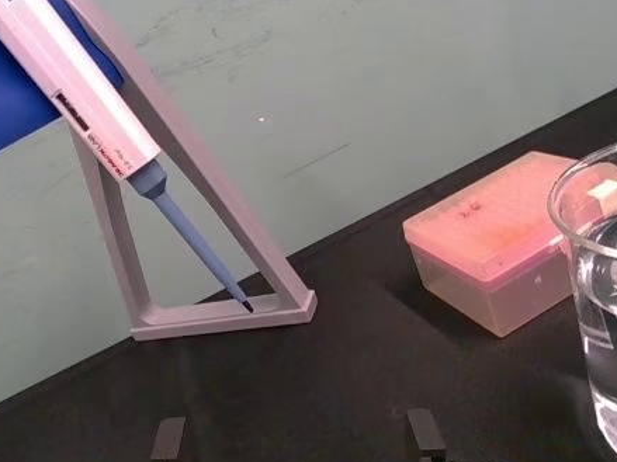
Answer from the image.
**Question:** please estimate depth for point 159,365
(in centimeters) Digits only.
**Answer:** 41.2

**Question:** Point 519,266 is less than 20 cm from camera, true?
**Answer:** no

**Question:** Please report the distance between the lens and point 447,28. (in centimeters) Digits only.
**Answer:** 76.1

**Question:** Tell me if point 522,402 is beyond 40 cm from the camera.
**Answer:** no

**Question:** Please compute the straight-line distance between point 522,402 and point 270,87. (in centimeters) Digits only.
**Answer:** 51.8

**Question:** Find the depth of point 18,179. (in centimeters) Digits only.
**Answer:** 62.0

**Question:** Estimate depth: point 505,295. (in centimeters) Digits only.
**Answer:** 30.1

